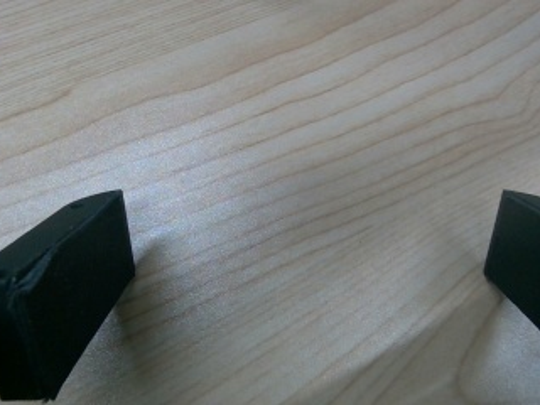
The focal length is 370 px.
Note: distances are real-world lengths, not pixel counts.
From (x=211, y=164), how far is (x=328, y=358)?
80mm

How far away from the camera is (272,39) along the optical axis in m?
0.172

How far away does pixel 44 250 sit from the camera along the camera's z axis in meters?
0.063

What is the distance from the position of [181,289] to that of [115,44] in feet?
0.396

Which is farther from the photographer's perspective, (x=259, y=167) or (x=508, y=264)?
(x=259, y=167)

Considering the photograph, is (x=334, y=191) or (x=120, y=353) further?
(x=334, y=191)

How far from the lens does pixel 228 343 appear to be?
0.113 m

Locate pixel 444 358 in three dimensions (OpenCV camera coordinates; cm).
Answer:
(5.4, 4.8, 11.1)

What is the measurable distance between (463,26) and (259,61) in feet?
0.341

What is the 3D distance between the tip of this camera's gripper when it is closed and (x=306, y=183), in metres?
0.029

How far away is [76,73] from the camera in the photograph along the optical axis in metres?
0.162

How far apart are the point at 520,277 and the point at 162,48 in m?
0.164

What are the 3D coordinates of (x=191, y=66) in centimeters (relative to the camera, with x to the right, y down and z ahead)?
(-3.5, -6.1, 16.4)

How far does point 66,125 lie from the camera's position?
0.150m

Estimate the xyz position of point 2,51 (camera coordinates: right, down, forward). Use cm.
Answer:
(-12.1, -6.9, 16.8)

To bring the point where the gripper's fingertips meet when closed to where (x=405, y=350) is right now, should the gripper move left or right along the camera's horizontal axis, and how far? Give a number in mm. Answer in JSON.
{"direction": "right", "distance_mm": 30}

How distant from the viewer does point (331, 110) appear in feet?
0.505

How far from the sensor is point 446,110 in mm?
154

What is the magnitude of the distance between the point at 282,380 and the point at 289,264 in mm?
36

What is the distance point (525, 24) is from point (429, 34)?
51 mm

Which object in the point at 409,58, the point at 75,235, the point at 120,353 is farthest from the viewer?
the point at 409,58

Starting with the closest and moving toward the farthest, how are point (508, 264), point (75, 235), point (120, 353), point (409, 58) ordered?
point (75, 235) → point (508, 264) → point (120, 353) → point (409, 58)

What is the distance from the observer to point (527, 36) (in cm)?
17.5

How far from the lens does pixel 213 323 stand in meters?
0.116

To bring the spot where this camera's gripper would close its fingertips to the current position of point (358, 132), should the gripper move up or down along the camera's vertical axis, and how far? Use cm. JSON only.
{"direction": "up", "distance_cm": 3.6}

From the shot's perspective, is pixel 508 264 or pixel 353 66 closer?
pixel 508 264

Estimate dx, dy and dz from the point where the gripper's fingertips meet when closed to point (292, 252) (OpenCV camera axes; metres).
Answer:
(-0.004, 0.009, 0.013)
